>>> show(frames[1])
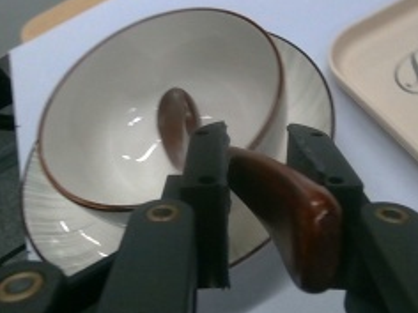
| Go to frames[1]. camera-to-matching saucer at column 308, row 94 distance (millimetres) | 208 |
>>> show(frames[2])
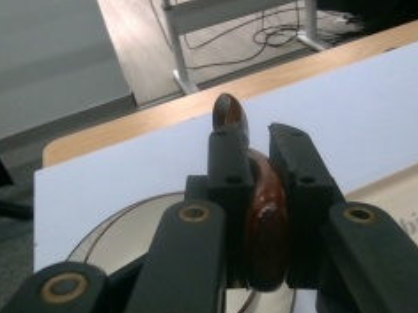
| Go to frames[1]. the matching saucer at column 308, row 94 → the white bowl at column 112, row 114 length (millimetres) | 108 |
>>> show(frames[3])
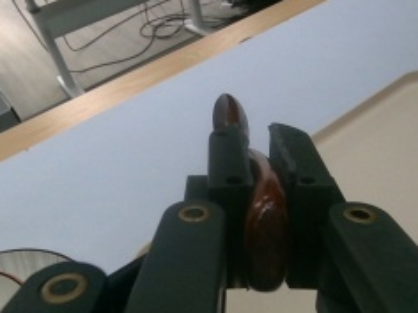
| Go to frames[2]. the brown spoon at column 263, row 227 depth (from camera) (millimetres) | 83 |
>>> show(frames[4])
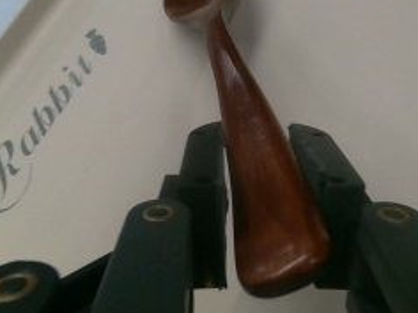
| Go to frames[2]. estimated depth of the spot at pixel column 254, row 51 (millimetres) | 2260 |
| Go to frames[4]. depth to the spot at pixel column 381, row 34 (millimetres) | 149 |
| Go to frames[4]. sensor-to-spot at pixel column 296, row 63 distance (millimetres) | 158 |
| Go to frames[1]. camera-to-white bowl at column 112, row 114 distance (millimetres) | 215 |
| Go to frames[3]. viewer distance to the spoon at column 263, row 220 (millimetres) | 83 |
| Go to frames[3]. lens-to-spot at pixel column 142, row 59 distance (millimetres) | 2060 |
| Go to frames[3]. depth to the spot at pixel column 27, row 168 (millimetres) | 416 |
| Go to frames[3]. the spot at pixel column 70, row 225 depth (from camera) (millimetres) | 344 |
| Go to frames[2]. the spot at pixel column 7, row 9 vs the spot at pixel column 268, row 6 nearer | spot at pixel column 7, row 9 |
